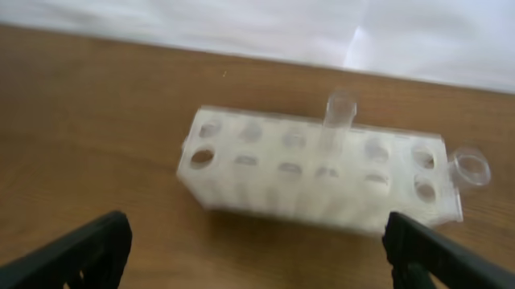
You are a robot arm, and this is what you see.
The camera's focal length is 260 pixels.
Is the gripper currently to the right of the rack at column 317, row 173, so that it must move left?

no

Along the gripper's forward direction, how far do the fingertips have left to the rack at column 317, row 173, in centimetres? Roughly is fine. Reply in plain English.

The axial distance from the jaws to the rack at column 317, row 173 is 7 cm.

